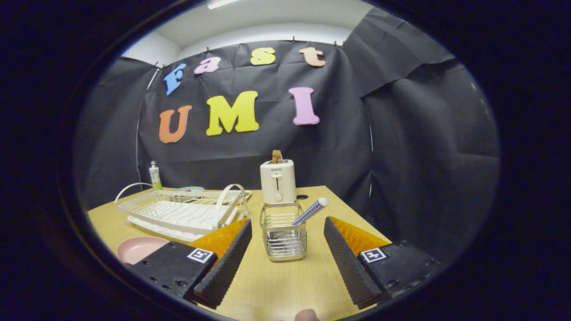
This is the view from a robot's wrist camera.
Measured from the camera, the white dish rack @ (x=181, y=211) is 34.0 centimetres away.
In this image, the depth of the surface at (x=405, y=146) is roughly 52.3 centimetres.
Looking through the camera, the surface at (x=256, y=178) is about 80.7 centimetres away.
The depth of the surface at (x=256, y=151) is 80.4 centimetres.
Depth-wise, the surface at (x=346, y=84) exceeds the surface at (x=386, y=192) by 13.1 centimetres.
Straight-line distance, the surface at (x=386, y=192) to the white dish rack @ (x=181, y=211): 96.8 centimetres.
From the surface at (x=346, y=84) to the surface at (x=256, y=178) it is 95.0 centimetres.
